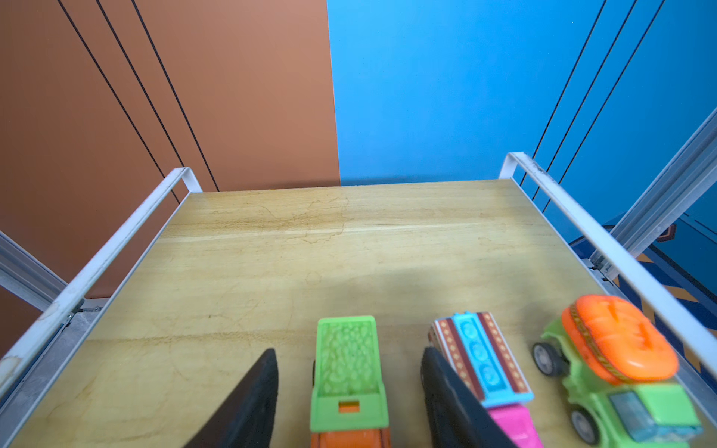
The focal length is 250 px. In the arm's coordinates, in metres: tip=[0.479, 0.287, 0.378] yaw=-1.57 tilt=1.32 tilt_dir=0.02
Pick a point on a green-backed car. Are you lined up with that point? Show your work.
Green-backed car: at (347, 387)
Going straight down, the gripper lands at: (347, 361)
Error right in the picture ≈ 0.000 m
Error up in the picture ≈ -0.008 m
Picture right, in the arm's axes = (cos(yaw), sin(yaw)) = (cos(-1.57), sin(-1.57)) = (0.001, -1.000)
Picture up, in the arm's axes = (-sin(yaw), cos(yaw)) = (1.000, 0.001)
Move = error right · picture right + error up · picture up = 0.000 · (0.001, -1.000) + (-0.008) · (1.000, 0.001) = (-0.008, 0.000) m
Target = tip + move = (0.479, 0.287) + (-0.008, 0.000) = (0.471, 0.287) m
Length of the move = √((-0.008)² + 0.000²) = 0.008 m
Lined up (within 0.02 m)? 0.008 < 0.02, so yes
